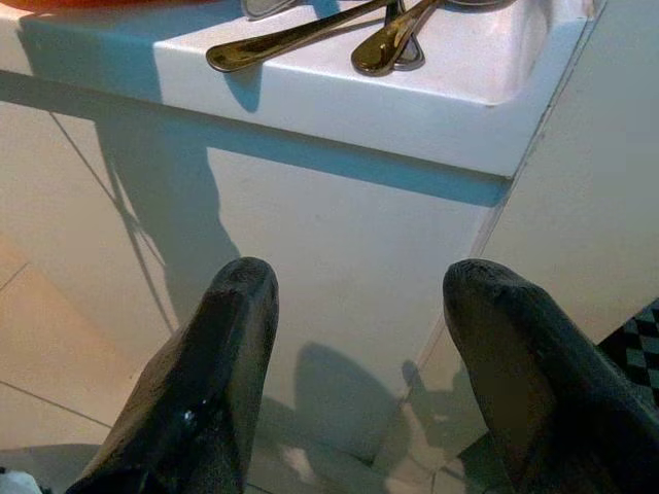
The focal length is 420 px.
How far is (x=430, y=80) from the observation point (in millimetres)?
171

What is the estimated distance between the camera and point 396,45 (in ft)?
0.59

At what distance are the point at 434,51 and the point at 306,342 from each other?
31.9 cm

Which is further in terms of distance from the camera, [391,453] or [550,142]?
[391,453]

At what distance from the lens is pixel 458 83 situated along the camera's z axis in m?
0.17

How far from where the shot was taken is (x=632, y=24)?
0.13 m

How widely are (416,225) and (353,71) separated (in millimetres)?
99

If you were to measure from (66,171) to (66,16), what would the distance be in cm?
15.9

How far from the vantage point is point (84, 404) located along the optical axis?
0.83 m

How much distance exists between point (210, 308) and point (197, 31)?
181mm

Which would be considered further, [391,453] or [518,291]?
[391,453]

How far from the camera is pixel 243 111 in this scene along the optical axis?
0.22 metres

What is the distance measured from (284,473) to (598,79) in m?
0.80

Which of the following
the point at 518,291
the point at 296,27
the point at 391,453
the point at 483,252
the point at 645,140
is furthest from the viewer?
the point at 391,453

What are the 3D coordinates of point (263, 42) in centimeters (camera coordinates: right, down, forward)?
(-3.0, -9.2, 19.0)

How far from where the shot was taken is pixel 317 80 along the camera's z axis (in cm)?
18.7

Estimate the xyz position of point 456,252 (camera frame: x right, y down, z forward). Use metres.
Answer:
(0.077, 0.007, 0.248)

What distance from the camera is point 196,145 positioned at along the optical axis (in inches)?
10.20

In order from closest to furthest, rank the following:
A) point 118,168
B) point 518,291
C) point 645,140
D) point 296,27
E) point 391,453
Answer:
point 518,291
point 645,140
point 296,27
point 118,168
point 391,453

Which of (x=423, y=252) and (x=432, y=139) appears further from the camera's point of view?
(x=423, y=252)

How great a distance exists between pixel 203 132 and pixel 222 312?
0.20 metres

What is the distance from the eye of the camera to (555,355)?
0.208 ft

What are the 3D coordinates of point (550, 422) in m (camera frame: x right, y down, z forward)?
(0.034, 0.027, 0.062)
